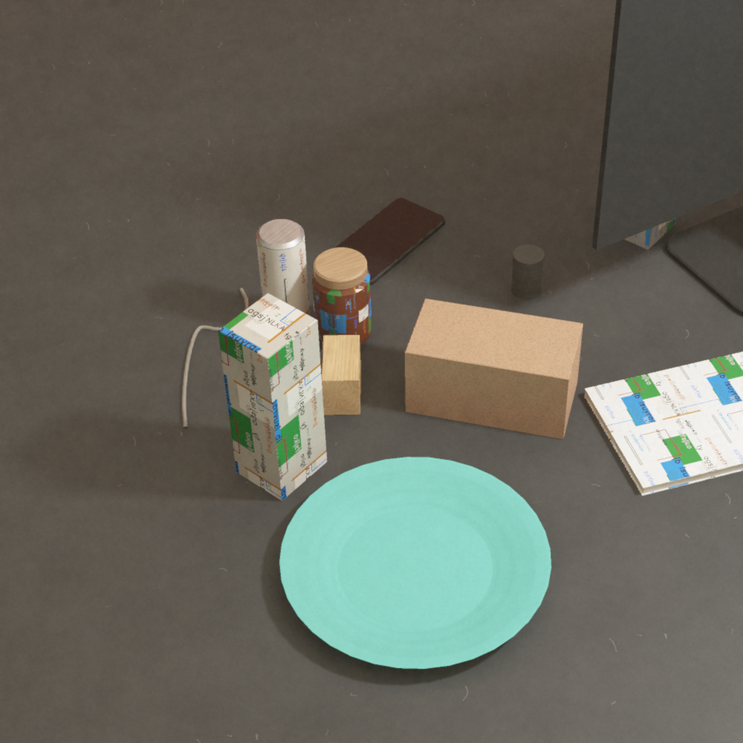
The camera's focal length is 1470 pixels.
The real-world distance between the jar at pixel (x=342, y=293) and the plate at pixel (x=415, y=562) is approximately 0.33 meters.
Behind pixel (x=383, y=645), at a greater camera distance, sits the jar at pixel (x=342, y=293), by 0.25 meters.
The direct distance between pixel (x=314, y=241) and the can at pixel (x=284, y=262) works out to 0.21 meters.
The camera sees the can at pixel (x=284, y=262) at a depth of 1.61 meters.
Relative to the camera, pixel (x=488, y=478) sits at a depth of 1.50 meters.
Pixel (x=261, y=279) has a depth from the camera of 1.65 meters.
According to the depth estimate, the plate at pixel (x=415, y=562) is 1.44 meters from the camera.
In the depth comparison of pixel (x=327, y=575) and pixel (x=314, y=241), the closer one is pixel (x=327, y=575).
